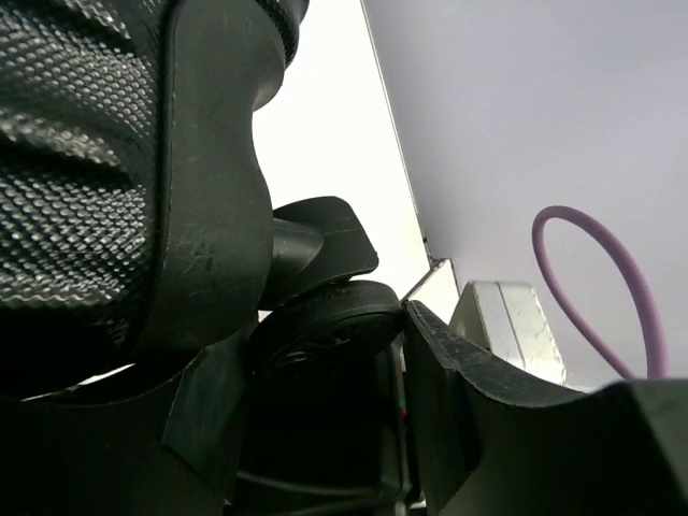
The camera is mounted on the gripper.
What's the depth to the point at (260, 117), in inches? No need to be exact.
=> approximately 15 in
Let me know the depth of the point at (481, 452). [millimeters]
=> approximately 66 mm
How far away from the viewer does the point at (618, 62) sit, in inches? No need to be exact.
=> approximately 19 in
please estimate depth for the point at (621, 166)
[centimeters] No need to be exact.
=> approximately 50 cm
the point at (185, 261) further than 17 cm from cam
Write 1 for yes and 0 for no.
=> 0
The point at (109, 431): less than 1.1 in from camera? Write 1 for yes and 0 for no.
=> 0
